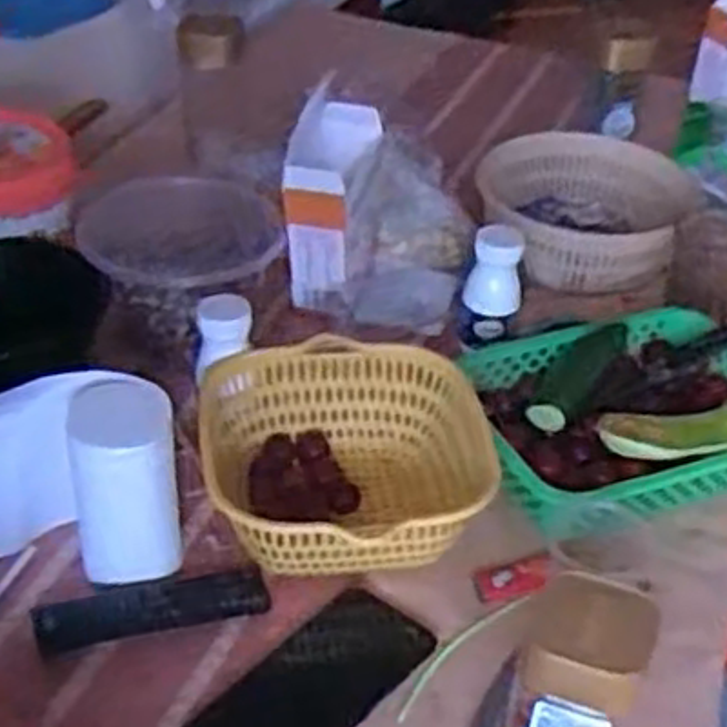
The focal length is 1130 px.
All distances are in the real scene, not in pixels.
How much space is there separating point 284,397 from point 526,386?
189 millimetres

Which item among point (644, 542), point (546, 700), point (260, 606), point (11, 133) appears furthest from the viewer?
point (11, 133)

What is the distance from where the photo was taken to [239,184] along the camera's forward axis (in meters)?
1.031

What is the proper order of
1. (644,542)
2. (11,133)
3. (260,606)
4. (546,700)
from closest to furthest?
(546,700)
(260,606)
(644,542)
(11,133)

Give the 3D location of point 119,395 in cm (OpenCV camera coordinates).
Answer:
(-15.6, 2.1, 73.1)

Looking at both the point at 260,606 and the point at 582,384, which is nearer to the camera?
the point at 260,606

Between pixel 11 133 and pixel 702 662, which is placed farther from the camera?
pixel 11 133

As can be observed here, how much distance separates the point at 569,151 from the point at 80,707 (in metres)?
0.734

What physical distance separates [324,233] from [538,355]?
8.15 inches

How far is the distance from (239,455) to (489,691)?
277 mm

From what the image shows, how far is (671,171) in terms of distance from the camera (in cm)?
113.7

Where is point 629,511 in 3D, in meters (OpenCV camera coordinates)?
(0.187, 0.104, 0.784)

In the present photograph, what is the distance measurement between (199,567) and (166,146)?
0.685 metres

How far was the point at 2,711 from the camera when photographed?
0.688m

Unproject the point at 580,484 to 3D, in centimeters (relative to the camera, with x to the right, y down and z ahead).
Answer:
(15.3, 8.5, 78.9)

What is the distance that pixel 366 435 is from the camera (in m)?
0.867

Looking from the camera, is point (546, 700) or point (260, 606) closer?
point (546, 700)

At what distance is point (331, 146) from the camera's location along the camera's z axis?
975 millimetres

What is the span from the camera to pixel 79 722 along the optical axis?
0.687 metres

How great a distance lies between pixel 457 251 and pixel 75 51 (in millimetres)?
467

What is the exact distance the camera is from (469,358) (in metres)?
0.886

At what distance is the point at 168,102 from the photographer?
131.1 cm

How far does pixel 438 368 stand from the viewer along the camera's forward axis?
0.855 metres
